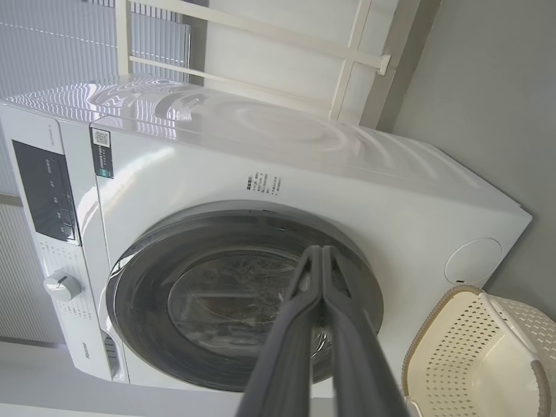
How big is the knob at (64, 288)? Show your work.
Physical size ≈ 5.1 cm
Edge pixels: (53, 273), (72, 299)
Size in pixels = √((72 - 53)² + (299 - 273)²) = 32 px
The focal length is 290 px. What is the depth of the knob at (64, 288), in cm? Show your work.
Distance = focal length · physical size / size in pixels = 290 · 5.1 / 32 = 46.2 cm
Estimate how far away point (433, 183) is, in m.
0.455
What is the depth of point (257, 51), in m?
0.985
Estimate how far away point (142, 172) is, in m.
0.367
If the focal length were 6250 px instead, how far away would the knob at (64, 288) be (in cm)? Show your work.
Distance = focal length · physical size / size in pixels = 6250 · 5.1 / 32 = 996.1 cm
